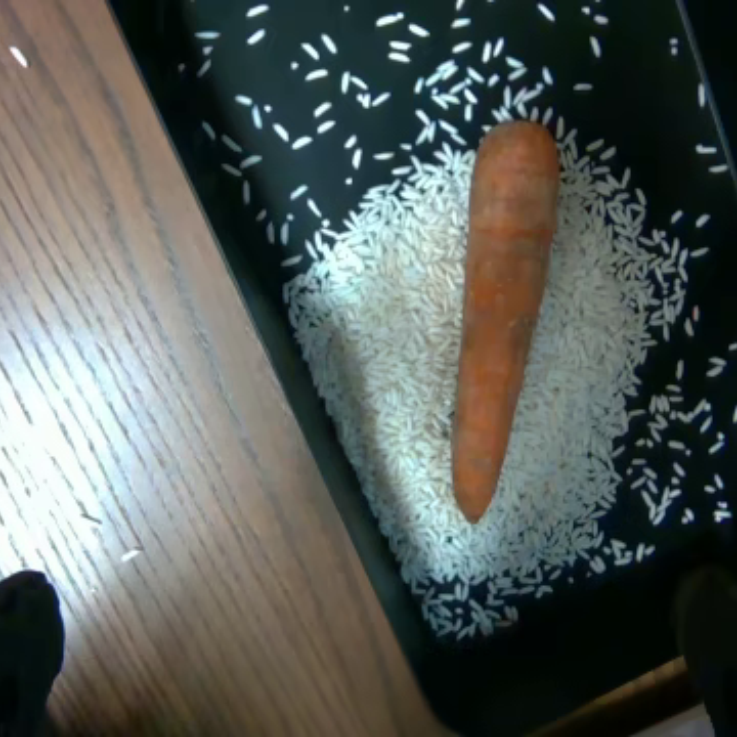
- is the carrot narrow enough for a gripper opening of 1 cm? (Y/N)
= N
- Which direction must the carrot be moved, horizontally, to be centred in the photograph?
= left
